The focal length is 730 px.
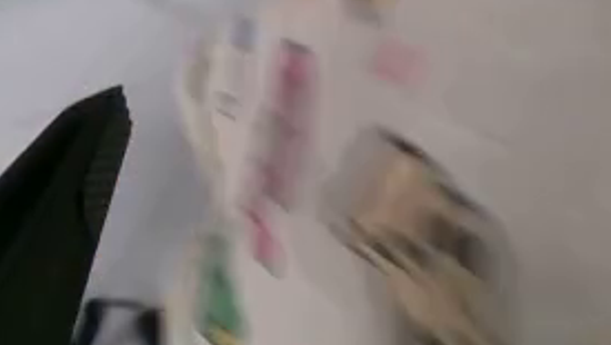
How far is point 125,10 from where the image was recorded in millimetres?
860

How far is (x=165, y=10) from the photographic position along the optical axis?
0.87 meters

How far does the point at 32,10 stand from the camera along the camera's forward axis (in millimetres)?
845

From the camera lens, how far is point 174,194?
2.676ft
